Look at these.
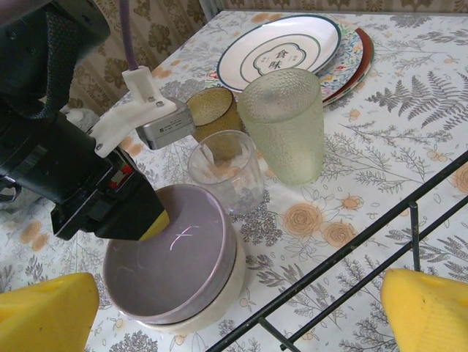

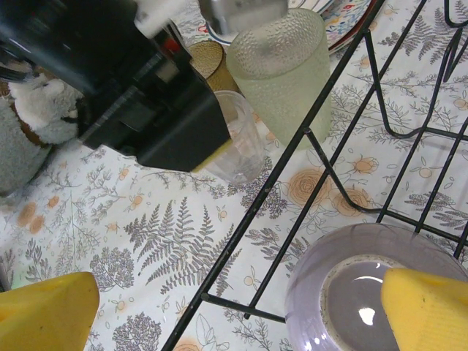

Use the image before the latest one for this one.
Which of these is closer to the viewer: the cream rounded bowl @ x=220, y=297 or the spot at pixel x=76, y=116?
The cream rounded bowl @ x=220, y=297 is nearer.
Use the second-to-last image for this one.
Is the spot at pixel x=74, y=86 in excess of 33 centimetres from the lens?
Yes
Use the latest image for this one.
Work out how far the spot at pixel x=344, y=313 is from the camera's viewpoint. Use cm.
It's roughly 14.1 centimetres from the lens.
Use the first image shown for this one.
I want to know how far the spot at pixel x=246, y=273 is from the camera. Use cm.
It's 29.5 centimetres away.
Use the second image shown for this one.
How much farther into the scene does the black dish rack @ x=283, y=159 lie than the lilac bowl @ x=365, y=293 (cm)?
The black dish rack @ x=283, y=159 sits 2.4 centimetres further back.
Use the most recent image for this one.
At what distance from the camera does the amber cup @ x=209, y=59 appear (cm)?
Approximately 30.5 centimetres.
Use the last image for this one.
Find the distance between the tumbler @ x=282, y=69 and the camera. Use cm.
I'd say 20.6 centimetres.
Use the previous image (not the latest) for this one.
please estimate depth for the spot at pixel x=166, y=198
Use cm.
Depth: 25.9 centimetres.
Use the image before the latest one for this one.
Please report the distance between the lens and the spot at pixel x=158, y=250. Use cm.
26.7 centimetres or so.
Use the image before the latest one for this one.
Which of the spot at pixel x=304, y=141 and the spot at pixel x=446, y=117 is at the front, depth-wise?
The spot at pixel x=304, y=141 is nearer the lens.
